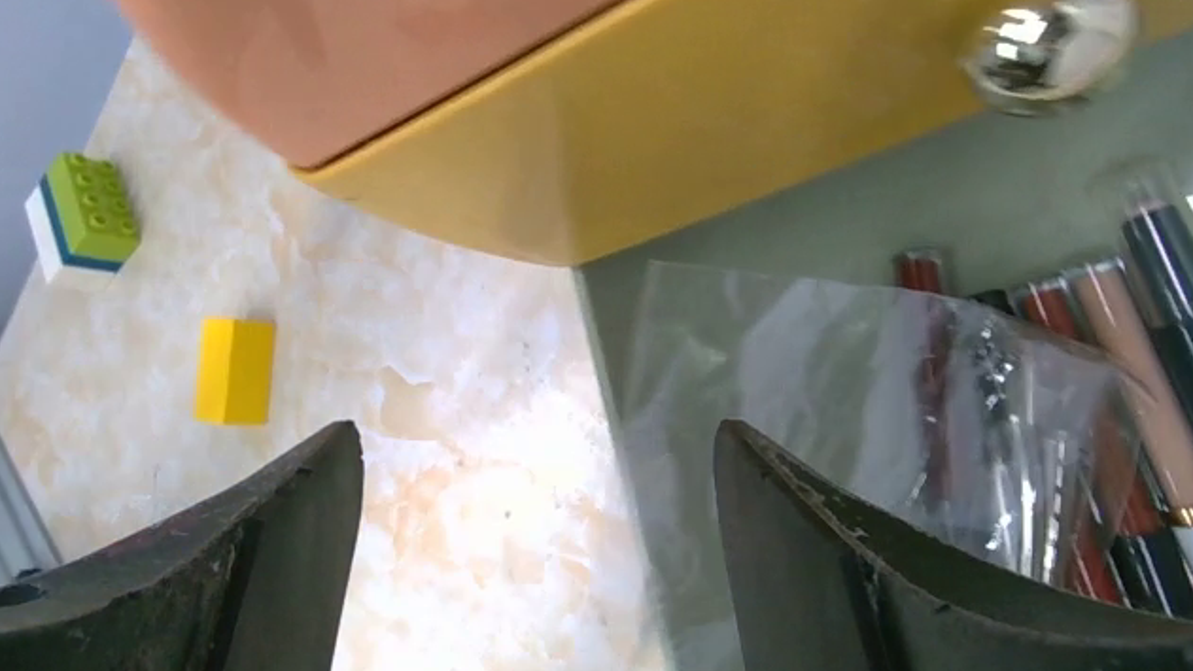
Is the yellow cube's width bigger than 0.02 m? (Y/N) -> Y
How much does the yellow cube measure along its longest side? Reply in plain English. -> The length of the yellow cube is about 0.049 m.
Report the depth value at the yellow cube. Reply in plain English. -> The yellow cube has a depth from the camera of 0.385 m.
